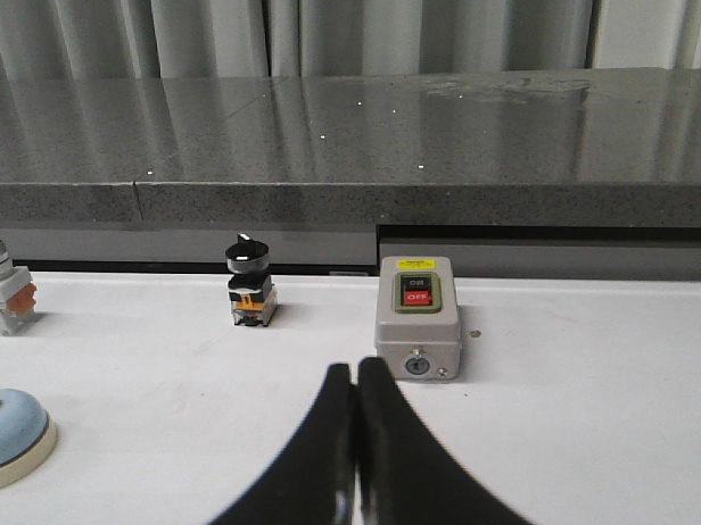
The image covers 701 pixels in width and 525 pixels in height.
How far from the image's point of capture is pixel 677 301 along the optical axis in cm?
48.1

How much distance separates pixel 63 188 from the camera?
0.521 metres

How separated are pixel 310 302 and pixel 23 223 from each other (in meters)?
0.298

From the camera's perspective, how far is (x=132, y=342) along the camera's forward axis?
457 mm

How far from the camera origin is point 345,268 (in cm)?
55.0

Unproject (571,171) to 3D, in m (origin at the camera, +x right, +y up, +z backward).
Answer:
(0.196, 0.081, -0.497)

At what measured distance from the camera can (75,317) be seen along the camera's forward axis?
0.493 m

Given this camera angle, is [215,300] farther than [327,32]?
No

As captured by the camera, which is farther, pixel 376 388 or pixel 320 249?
pixel 320 249

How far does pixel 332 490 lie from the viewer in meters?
0.070

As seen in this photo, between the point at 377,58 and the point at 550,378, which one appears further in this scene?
the point at 377,58

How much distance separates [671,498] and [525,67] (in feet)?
2.956

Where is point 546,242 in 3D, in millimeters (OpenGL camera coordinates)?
(181, 18, -517)

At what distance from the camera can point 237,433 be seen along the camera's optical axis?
1.193ft

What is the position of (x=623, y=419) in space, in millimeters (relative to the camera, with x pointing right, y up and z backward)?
(172, -100, -360)

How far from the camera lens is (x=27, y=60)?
1.135m

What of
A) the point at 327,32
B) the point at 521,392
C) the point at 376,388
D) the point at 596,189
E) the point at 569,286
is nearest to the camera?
the point at 376,388

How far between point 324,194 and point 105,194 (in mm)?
204

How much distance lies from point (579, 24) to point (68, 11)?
942 mm

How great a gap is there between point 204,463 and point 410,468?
30.1 cm

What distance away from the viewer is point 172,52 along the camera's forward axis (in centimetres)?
107.7

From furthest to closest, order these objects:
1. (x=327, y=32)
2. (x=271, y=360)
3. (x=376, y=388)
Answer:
(x=327, y=32), (x=271, y=360), (x=376, y=388)

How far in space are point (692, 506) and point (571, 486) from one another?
2.39 inches
